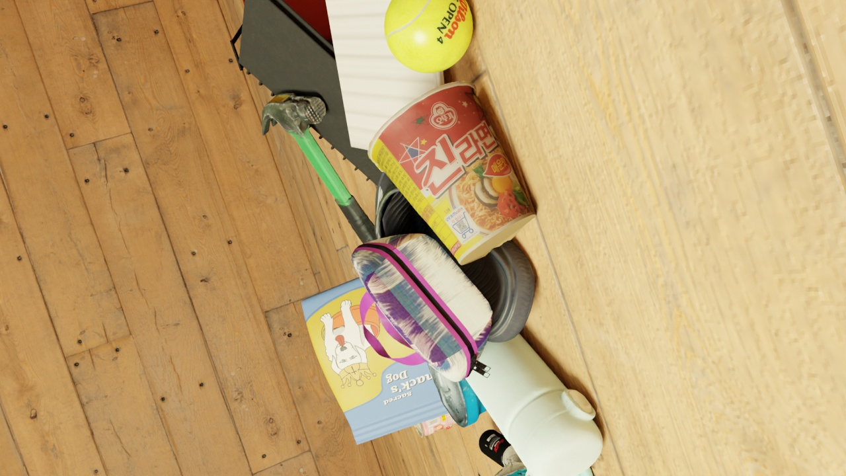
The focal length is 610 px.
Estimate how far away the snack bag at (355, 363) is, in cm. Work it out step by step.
Edge pixels: (339, 285), (401, 430)
Physical size ~ 21.1 cm
Apparent size = sqrt((401 - 339)**2 + (430 - 285)**2) = 158 px
Distance from the camera = focal length * physical size / apparent size = 610 * 21.1 / 158 = 81.5 cm
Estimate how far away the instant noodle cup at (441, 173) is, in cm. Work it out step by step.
Edge pixels: (408, 104), (499, 246)
Physical size ~ 12.9 cm
Apparent size = sqrt((499 - 408)**2 + (246 - 104)**2) = 169 px
Distance from the camera = focal length * physical size / apparent size = 610 * 12.9 / 169 = 46.6 cm
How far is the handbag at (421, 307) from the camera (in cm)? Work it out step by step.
Edge pixels: (362, 243), (469, 373)
Physical size ~ 14.6 cm
Apparent size = sqrt((469 - 362)**2 + (373 - 243)**2) = 168 px
Distance from the camera = focal length * physical size / apparent size = 610 * 14.6 / 168 = 53.0 cm
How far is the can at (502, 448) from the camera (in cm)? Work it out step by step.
Edge pixels: (483, 432), (509, 465)
Physical size ~ 4.8 cm
Apparent size = sqrt((509 - 483)**2 + (465 - 432)**2) = 42 px
Distance from the camera = focal length * physical size / apparent size = 610 * 4.8 / 42 = 69.7 cm
